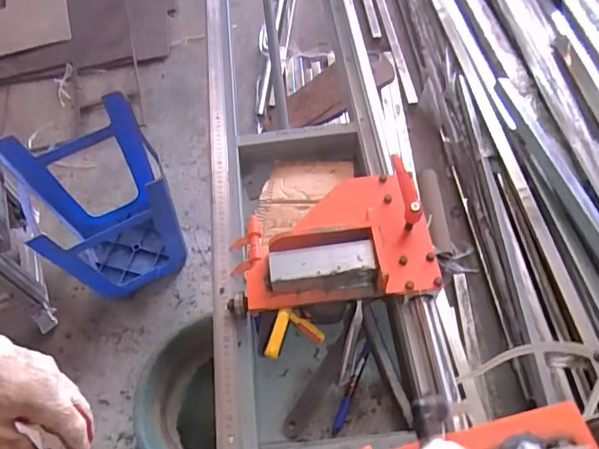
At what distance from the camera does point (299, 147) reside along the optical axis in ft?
2.838

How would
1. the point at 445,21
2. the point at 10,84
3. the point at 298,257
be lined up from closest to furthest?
1. the point at 298,257
2. the point at 10,84
3. the point at 445,21

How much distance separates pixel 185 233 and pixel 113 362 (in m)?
0.404

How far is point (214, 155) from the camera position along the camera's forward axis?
31.56 inches

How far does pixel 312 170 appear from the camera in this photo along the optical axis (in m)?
0.819

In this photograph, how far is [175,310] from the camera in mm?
1362

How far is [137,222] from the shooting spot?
1.386m

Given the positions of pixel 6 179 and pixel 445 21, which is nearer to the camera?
pixel 6 179

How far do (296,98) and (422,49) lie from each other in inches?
17.14

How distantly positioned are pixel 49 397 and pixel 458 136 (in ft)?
4.436

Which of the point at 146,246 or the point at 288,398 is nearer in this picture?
the point at 288,398

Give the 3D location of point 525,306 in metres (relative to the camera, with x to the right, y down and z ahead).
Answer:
(0.581, 0.213, 1.316)

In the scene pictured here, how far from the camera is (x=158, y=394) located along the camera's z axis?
4.015 feet

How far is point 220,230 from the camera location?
749 millimetres

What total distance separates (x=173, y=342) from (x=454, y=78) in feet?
3.772

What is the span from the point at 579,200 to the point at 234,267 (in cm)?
96.4

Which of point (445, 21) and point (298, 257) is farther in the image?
point (445, 21)

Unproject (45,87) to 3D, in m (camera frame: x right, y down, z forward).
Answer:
(-0.871, -0.470, 1.685)

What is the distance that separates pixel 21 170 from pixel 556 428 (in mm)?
1271

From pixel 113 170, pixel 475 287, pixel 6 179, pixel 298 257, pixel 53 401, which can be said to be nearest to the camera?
pixel 53 401

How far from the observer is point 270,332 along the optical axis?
67.7cm

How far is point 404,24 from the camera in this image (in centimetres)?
188.2

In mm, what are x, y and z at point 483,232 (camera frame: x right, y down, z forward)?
(504, 22, 1398)
